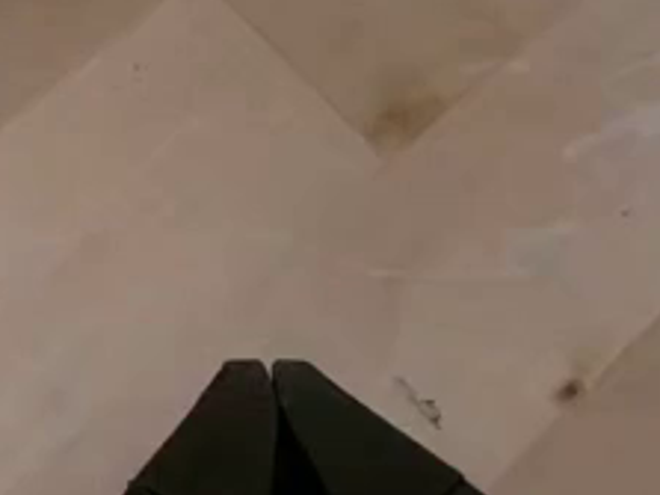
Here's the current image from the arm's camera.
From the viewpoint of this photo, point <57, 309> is 14.5 centimetres away.
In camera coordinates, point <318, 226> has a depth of 15.7 centimetres.
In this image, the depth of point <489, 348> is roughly 15.5 centimetres.
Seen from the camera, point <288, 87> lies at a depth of 16.3 centimetres.
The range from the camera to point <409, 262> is 15.7 centimetres.
